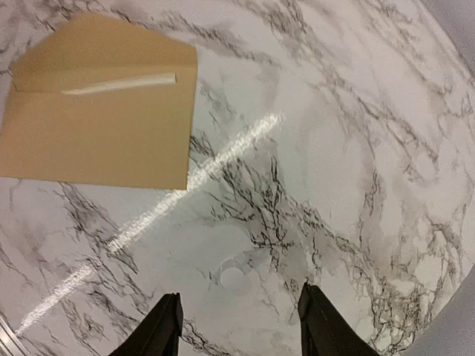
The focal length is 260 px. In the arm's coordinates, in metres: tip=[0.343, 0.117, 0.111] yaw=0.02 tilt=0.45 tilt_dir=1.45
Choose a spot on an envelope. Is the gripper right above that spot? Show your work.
Envelope: at (101, 98)
Spot straight below the gripper: (223, 237)
Offset right in the picture ~ -0.110 m
Offset up in the picture ~ 0.124 m
Picture right, in the arm's axes = (cos(yaw), sin(yaw)) = (cos(0.02), sin(0.02)) = (1.000, 0.020)
Picture up, in the arm's axes = (-sin(yaw), cos(yaw)) = (-0.020, 1.000)
Move = offset right * picture right + offset up * picture up = -0.110 * (1.000, 0.020) + 0.124 * (-0.020, 1.000) = (-0.112, 0.122) m
New position = tip + move = (0.343, 0.117) + (-0.112, 0.122) = (0.231, 0.239) m
Length of the move = sqrt((-0.112)**2 + 0.122**2) = 0.166 m
Lined up (within 0.02 m)? 0.166 >= 0.02, so no
